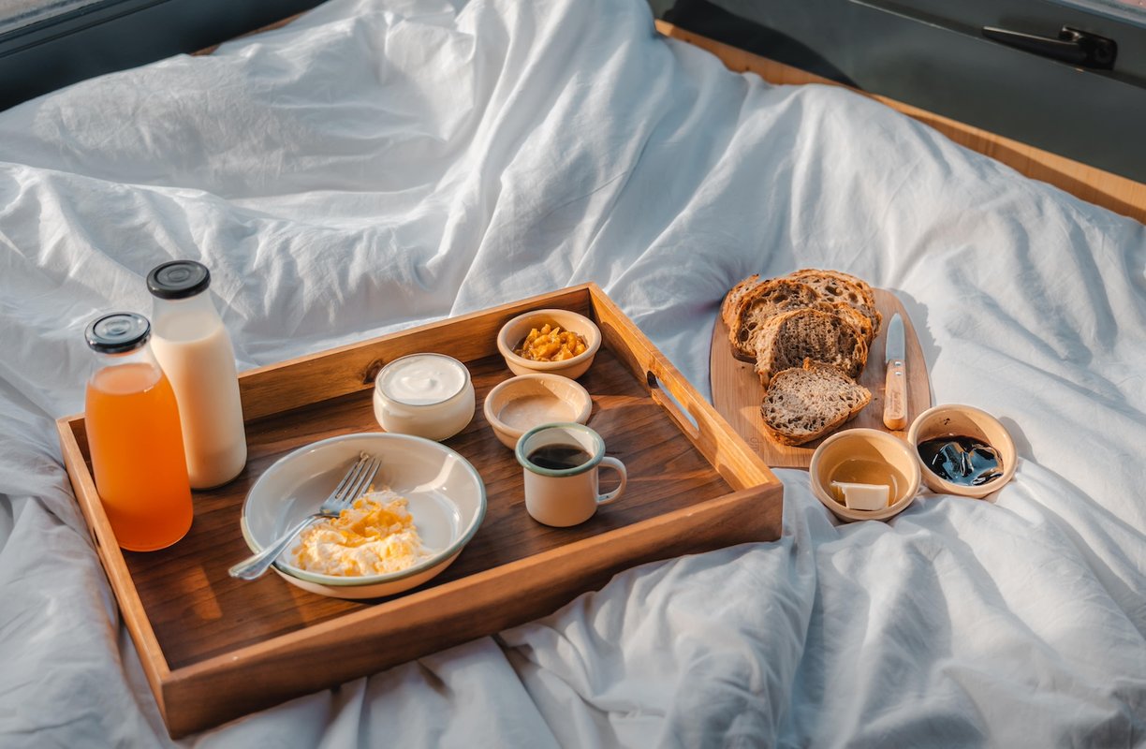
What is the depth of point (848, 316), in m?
1.500
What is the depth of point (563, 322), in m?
1.366
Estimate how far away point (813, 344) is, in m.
1.468
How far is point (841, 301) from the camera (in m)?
1.580
